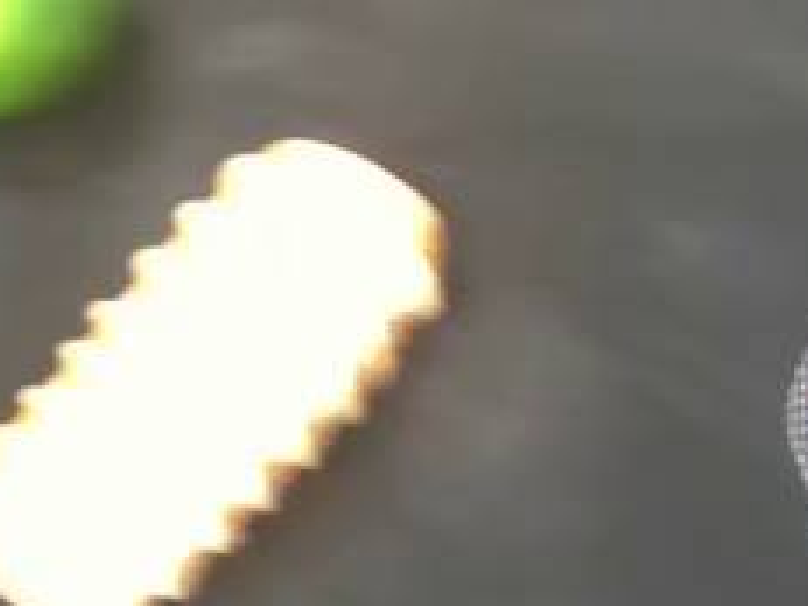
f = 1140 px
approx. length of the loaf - 0.154 m
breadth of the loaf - 0.071 m
